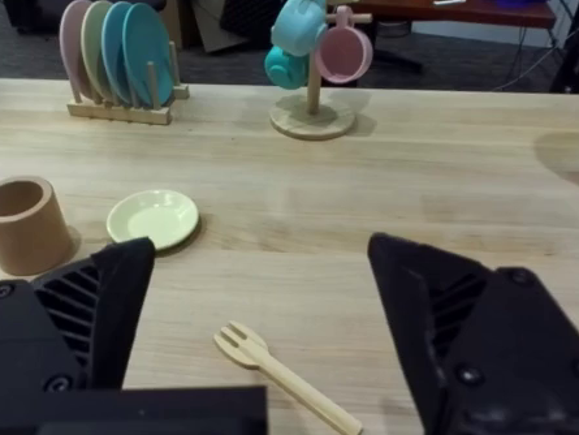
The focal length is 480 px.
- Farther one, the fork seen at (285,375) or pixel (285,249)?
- Pixel (285,249).
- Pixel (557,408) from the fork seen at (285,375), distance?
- About 22.1 cm.
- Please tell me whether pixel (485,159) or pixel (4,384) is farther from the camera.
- Pixel (485,159).
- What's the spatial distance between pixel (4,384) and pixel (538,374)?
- About 12.2 cm.
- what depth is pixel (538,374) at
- About 11.2 cm.
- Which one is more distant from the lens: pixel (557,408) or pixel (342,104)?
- Pixel (342,104).
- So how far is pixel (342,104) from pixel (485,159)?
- About 17.4 cm.
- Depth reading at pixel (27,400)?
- About 10.0 cm.
